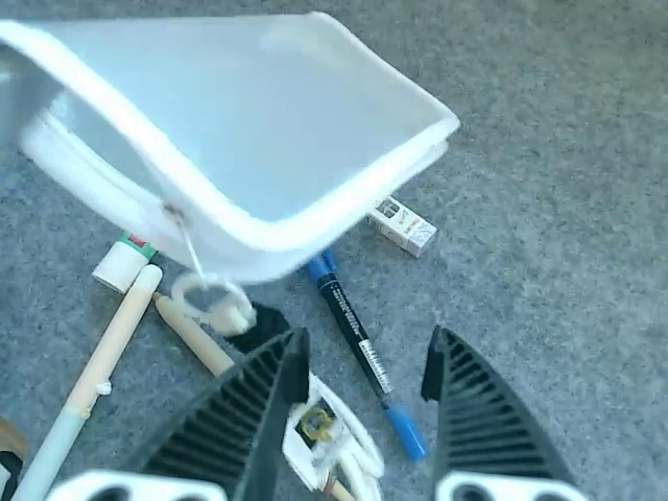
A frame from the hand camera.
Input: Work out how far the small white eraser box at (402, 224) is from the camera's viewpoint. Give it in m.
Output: 0.253 m.
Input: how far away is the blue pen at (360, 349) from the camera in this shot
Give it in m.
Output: 0.229 m.
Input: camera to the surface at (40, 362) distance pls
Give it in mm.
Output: 234 mm.
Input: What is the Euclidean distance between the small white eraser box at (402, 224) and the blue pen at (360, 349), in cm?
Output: 7.0 cm.
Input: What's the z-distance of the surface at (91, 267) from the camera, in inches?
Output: 10.1 in.
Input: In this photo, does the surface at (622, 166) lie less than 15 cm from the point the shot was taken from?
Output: No.
